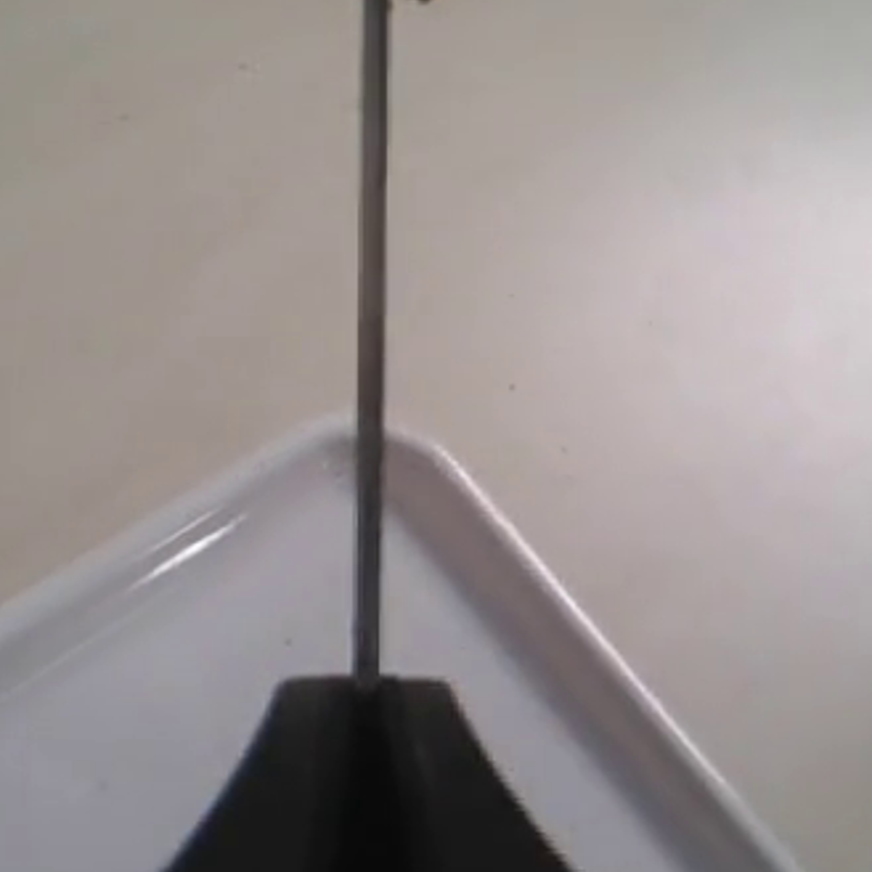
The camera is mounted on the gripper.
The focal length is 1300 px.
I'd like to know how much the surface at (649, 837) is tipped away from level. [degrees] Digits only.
3
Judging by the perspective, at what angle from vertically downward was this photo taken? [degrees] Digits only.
37
